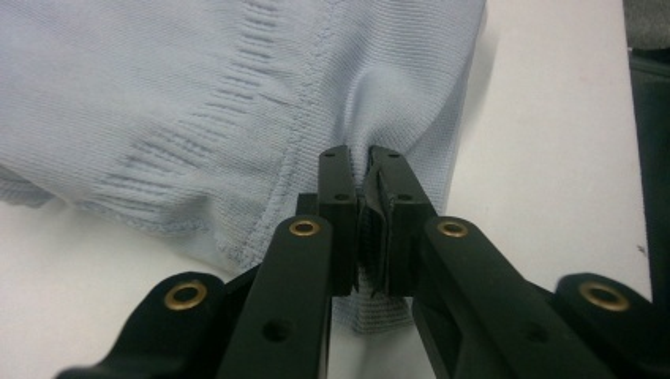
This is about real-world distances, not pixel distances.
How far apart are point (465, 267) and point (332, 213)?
0.031 metres

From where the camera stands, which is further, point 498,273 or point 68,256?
point 68,256

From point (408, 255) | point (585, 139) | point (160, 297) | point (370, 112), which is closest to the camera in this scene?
point (160, 297)

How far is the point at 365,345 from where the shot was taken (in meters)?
0.094

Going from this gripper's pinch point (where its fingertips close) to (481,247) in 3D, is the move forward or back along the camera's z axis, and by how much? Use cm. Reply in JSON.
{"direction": "back", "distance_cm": 4.3}

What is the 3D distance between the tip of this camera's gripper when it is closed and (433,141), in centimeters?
2.9

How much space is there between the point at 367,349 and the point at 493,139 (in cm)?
9.1

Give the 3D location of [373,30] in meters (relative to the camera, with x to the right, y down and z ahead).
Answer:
(0.013, -0.054, 0.116)

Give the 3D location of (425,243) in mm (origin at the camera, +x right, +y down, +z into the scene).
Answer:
(19, 11, 72)

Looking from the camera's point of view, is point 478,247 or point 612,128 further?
point 612,128

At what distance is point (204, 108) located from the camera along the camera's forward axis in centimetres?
10.1

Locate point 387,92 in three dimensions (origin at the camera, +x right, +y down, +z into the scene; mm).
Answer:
(17, -31, 110)

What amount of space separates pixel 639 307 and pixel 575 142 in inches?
3.64

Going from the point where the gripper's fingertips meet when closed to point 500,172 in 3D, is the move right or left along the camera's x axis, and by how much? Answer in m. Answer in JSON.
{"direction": "right", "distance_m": 0.051}

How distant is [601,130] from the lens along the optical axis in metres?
0.133

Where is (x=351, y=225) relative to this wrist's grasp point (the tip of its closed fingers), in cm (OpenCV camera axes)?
(-0.6, 0.6, -3.0)

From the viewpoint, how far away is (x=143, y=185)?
9.3 cm

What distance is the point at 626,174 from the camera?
12.4 centimetres

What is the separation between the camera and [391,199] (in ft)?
0.260

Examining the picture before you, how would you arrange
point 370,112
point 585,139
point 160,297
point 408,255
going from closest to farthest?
point 160,297, point 408,255, point 370,112, point 585,139

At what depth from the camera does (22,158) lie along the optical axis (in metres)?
0.090

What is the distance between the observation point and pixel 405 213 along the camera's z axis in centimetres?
7.9

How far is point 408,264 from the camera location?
0.082 m

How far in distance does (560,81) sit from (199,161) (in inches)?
5.85

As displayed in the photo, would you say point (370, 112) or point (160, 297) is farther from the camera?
point (370, 112)

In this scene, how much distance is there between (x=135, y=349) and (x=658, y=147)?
7.02 inches

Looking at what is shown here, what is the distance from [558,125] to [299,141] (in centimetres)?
10.5
